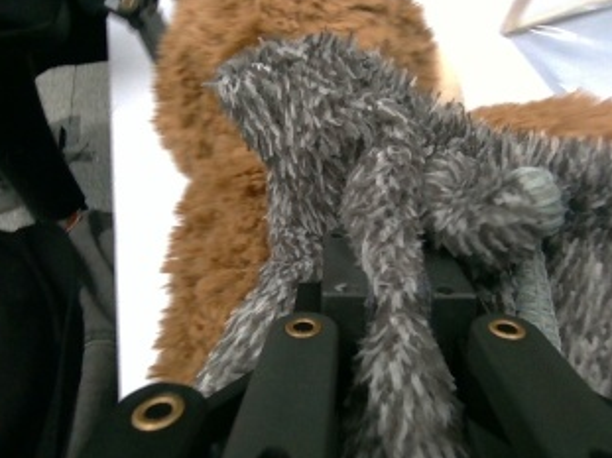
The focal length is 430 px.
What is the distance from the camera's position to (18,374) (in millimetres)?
293

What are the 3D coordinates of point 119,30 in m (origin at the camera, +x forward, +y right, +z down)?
(0.399, -0.169, -0.181)

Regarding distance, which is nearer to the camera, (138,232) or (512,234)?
(512,234)

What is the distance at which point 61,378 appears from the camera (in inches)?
12.17

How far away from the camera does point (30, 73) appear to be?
428mm

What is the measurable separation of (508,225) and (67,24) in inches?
17.17

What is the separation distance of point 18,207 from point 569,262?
1.467m

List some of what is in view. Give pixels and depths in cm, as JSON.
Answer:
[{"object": "grey knit garment", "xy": [392, 287], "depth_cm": 7.9}]

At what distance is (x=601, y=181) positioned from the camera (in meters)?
0.110

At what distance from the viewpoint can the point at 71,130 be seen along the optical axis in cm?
143.4

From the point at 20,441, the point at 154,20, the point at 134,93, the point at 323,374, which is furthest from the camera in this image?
the point at 134,93

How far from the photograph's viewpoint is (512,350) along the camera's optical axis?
64 millimetres

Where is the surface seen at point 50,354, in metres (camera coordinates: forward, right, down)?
(0.316, -0.181, 0.090)

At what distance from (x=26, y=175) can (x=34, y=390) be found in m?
0.290

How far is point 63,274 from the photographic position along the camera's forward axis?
374mm

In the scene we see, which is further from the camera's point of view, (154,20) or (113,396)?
(113,396)

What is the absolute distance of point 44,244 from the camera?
1.316 feet
